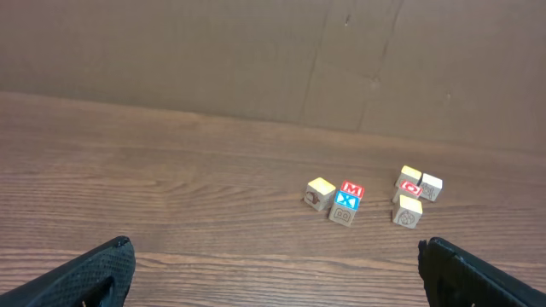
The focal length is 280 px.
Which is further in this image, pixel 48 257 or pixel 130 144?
pixel 130 144

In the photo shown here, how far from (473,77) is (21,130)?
87.6cm

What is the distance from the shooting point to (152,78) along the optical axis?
561 mm

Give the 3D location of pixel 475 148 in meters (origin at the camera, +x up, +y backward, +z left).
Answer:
(0.013, -0.695, -0.511)

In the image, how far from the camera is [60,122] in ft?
1.504

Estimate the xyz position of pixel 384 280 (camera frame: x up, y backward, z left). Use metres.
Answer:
(-0.137, -0.300, -0.120)

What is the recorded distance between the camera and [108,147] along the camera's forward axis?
1.379 ft

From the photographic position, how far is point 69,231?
0.281 m

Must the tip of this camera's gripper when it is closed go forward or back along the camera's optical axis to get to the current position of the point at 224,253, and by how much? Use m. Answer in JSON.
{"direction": "forward", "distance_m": 0.197}

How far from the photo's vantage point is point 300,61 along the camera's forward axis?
1.866 ft

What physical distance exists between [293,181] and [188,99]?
0.306 m

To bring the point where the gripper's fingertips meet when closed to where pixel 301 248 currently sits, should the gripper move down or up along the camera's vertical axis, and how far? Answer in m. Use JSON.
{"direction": "down", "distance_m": 0.075}

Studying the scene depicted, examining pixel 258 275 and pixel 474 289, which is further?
pixel 258 275

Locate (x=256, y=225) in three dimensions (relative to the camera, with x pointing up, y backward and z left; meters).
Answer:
(-0.087, -0.336, 0.021)

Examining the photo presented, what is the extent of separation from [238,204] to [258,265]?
97 millimetres

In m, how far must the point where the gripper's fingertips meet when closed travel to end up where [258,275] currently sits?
0.203

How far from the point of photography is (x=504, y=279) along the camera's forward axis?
6.5 centimetres

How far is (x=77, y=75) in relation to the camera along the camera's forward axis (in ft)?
1.794

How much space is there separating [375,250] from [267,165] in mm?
206

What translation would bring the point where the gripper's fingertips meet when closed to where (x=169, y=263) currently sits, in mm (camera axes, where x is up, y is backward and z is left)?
(-74, -176, 102)

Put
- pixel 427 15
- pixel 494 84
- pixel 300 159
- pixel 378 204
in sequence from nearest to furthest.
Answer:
pixel 378 204 < pixel 300 159 < pixel 427 15 < pixel 494 84

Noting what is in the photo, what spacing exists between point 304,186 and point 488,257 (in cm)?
25.8

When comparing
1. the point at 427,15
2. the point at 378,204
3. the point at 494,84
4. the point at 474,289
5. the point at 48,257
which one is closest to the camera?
the point at 474,289

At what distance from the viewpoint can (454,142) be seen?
0.706 meters

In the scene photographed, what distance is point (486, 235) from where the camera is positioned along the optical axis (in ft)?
1.305

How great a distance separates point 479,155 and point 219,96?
2.052ft
